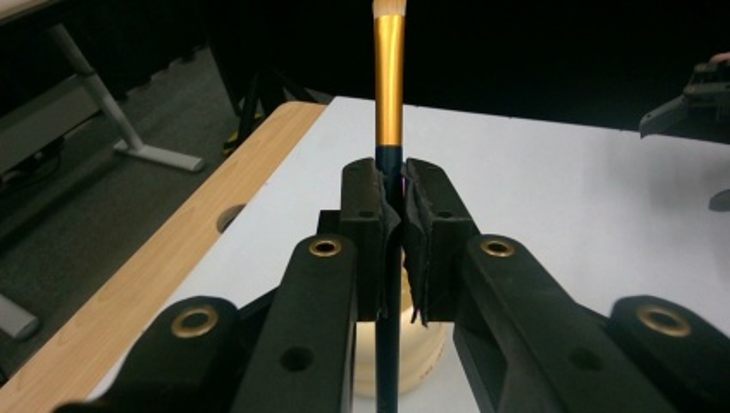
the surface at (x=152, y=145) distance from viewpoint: 169.3 centimeters
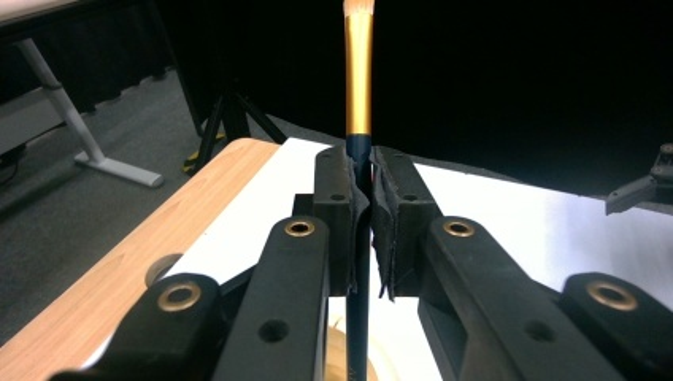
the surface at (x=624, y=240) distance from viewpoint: 35.0 centimeters
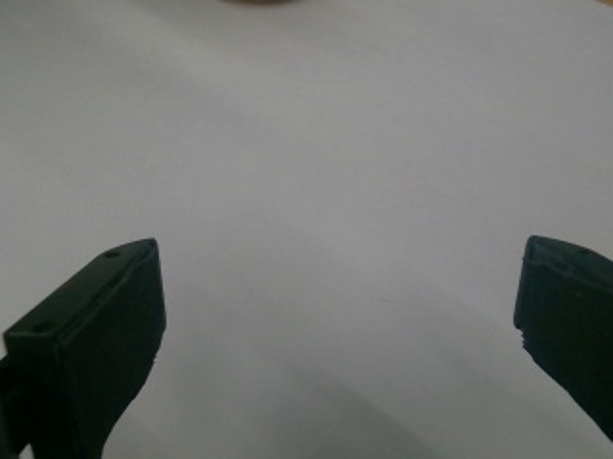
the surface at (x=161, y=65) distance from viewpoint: 21.6 centimeters
